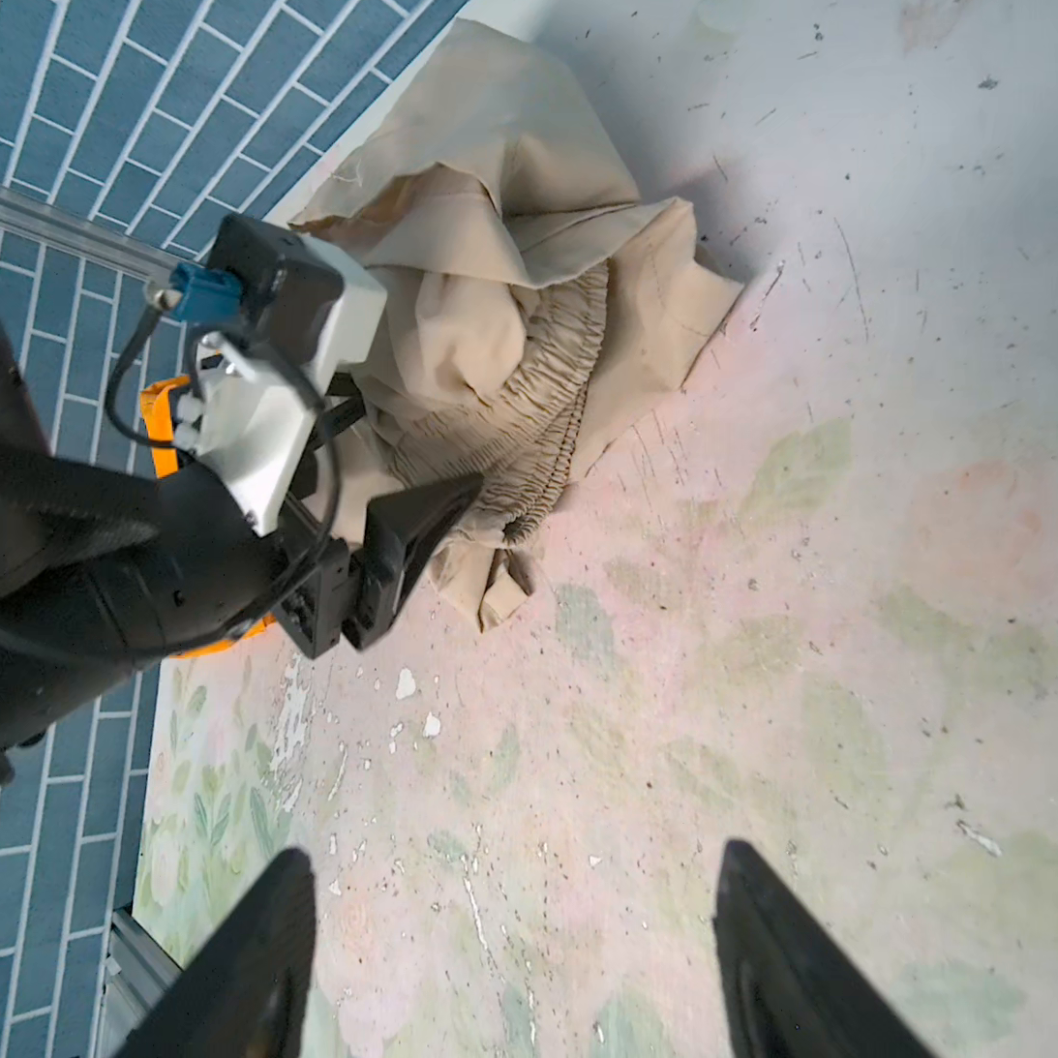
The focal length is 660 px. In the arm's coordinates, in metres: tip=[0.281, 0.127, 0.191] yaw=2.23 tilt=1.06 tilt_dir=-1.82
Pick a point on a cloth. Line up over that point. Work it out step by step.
Cloth: at (555, 310)
Going straight down, the gripper lands at: (904, 780)
Offset right in the picture ≈ -0.082 m
Offset up in the picture ≈ 0.167 m
Picture right, in the arm's axes = (cos(yaw), sin(yaw)) = (cos(2.23), sin(2.23)) = (-0.612, 0.790)
Picture up, in the arm's axes = (-sin(yaw), cos(yaw)) = (-0.790, -0.612)
Move = offset right × picture right + offset up × picture up = -0.082 × (-0.612, 0.790) + 0.167 × (-0.790, -0.612) = (-0.082, -0.167) m
Goal = tip + move = (0.281, 0.127) + (-0.082, -0.167) = (0.199, -0.040) m
Length of the move = √((-0.082)² + (-0.167)²) = 0.186 m
Already lined up (within 0.02 m)? 0.186 ≥ 0.02, so no
